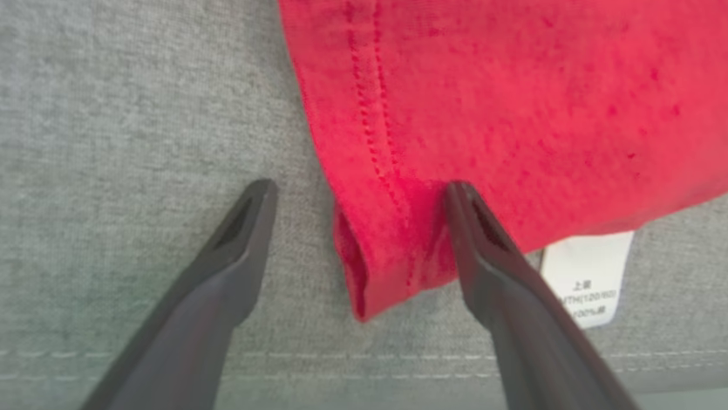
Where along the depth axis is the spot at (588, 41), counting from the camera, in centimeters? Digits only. 10.2
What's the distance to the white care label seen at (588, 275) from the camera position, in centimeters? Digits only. 11.9
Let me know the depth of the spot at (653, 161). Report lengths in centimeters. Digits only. 11.1
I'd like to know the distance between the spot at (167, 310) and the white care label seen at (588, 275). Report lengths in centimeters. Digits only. 10.5
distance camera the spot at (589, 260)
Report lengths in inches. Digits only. 4.6
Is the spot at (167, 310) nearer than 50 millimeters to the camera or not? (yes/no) no
